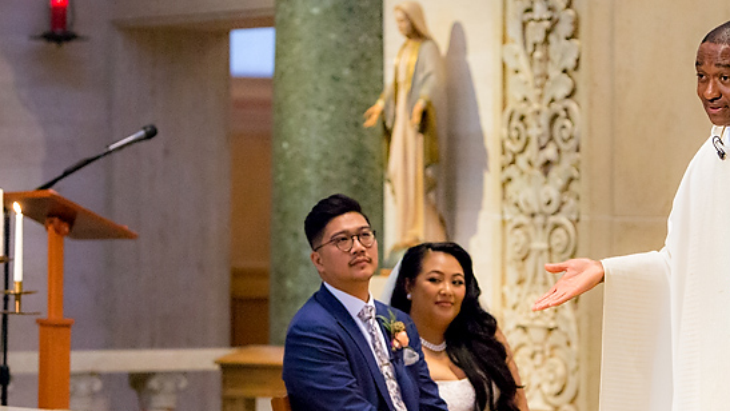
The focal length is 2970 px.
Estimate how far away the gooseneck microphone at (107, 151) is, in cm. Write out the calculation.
Edges: (36, 188), (158, 128)
Physical size across the view ~ 42.5 cm
Size in pixels = sqrt((158 - 36)**2 + (188 - 128)**2) = 136 px
Distance = focal length * physical size / size in pixels = 2970 * 42.5 / 136 = 928.1 cm
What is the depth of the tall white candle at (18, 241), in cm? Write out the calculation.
Edges: (17, 201), (17, 291)
Physical size across the view ~ 24.7 cm
Size in pixels = 291 - 201 = 90 px
Distance = focal length * physical size / size in pixels = 2970 * 24.7 / 90 = 815.1 cm
